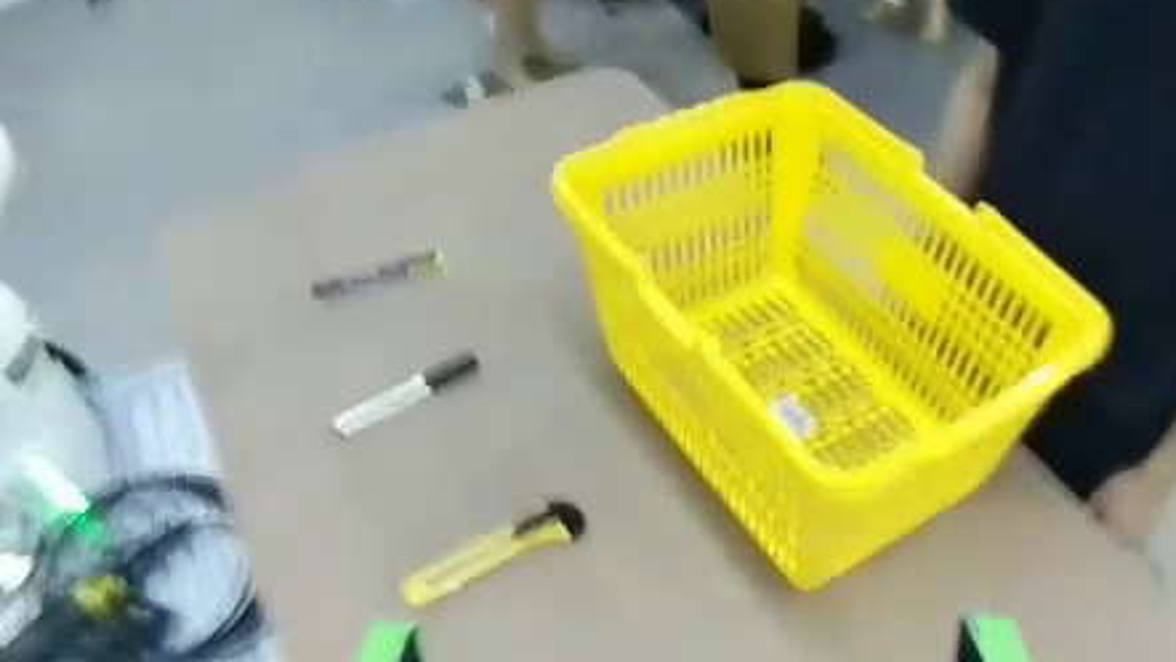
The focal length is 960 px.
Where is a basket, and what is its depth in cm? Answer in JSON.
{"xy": [844, 336], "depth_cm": 84.1}
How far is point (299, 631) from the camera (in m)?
0.641
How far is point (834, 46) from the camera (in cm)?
301.9
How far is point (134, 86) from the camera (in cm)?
283.9
